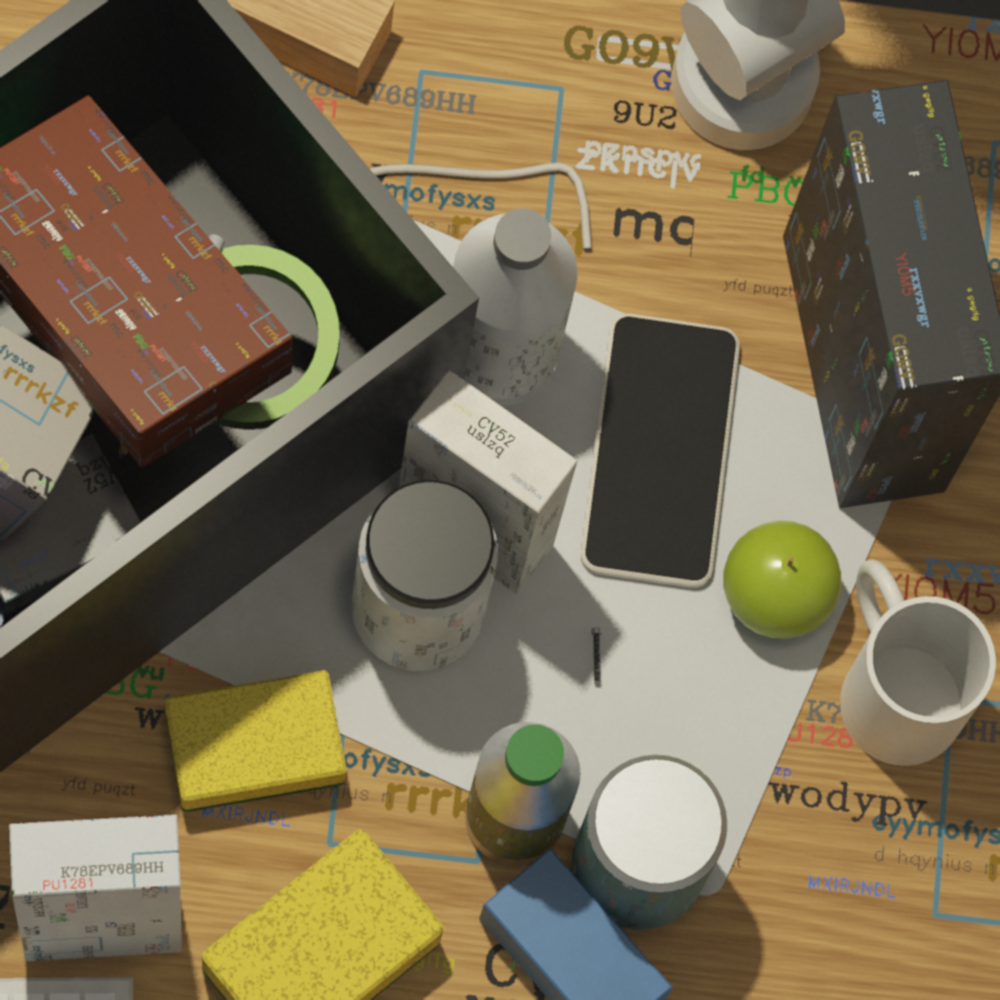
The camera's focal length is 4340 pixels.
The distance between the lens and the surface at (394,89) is 2.5m.
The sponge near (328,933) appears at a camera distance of 2.3m.
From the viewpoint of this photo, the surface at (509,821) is 2.3m away.
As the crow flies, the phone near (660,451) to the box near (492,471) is 0.2m.
